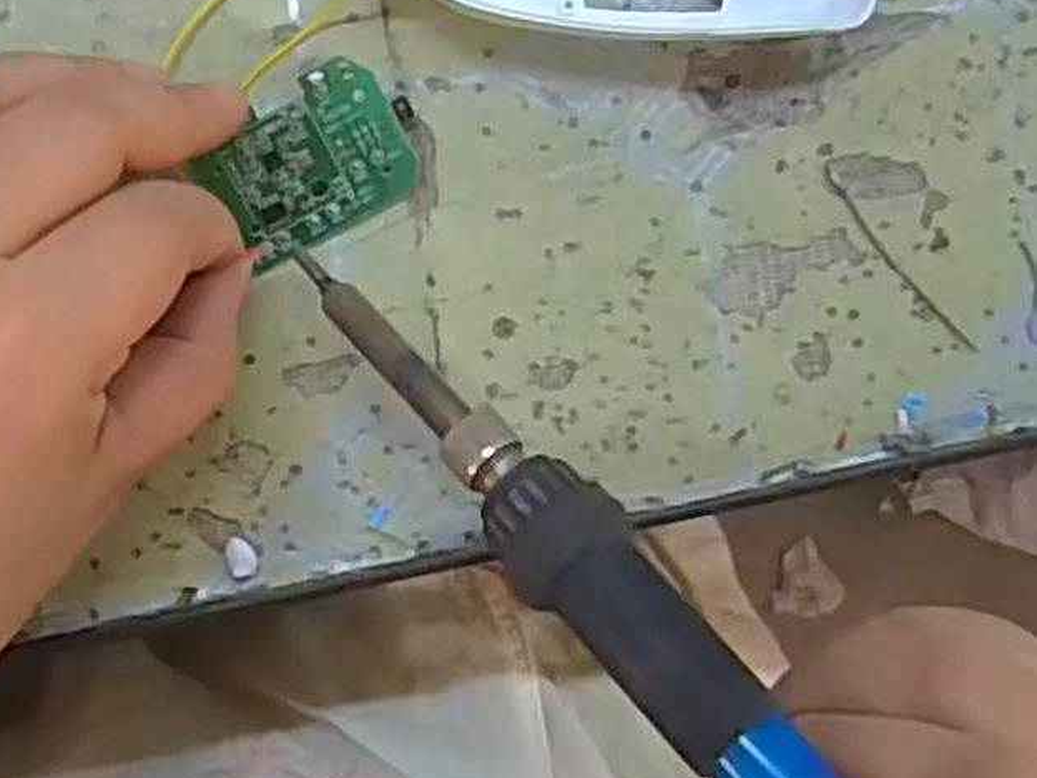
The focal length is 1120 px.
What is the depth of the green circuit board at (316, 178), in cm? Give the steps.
Opposite edges: (237, 227), (405, 102)
Real span ~ 4.4 cm
Span in the image = sqrt((405 - 237)**2 + (227 - 102)**2) = 209 px
Depth = focal length * real span / span in the image = 1120 * 4.4 / 209 = 23.6 cm
